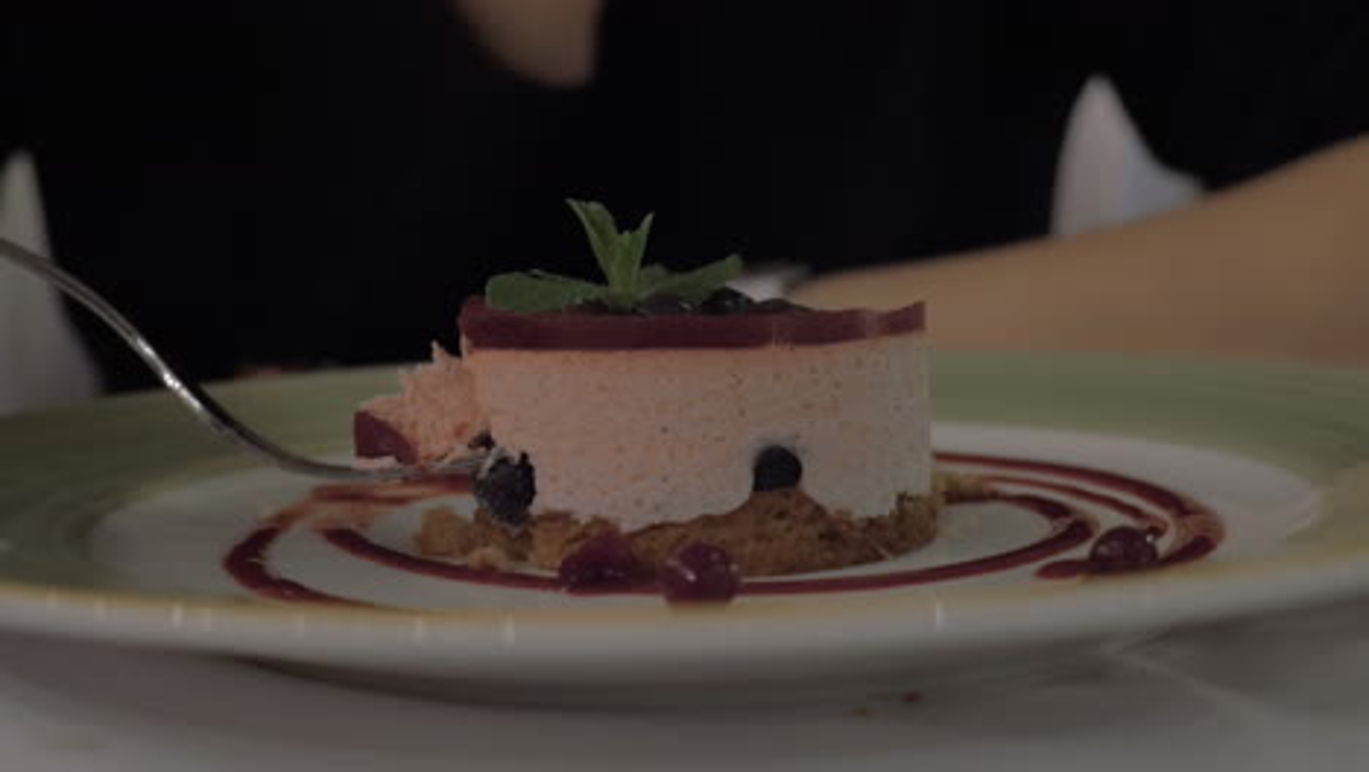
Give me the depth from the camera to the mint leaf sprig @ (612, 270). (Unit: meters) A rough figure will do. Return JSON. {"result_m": 0.35}
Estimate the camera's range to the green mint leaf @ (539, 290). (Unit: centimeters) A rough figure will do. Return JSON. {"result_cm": 35}
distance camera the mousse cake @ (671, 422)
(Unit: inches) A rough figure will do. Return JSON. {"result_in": 13}
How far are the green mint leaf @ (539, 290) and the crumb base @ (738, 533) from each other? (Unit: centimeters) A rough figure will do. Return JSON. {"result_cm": 5}
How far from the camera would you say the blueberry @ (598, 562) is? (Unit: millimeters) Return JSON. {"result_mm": 328}
